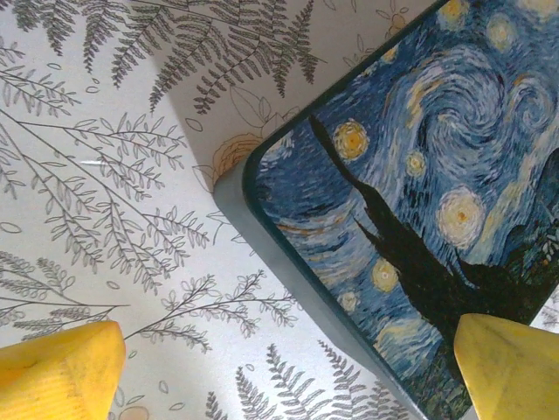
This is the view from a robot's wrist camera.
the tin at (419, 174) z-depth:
12 cm.
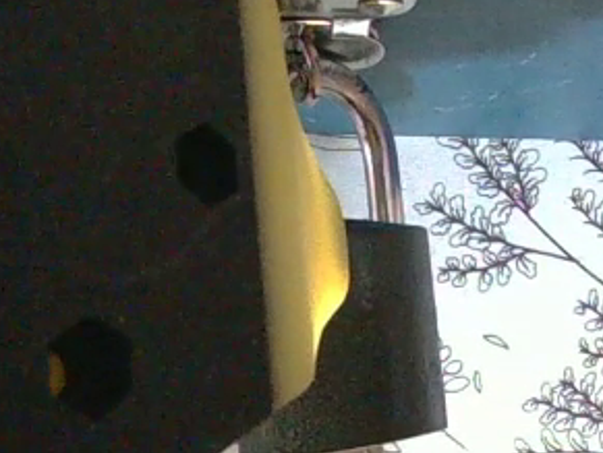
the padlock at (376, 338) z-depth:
10 cm.
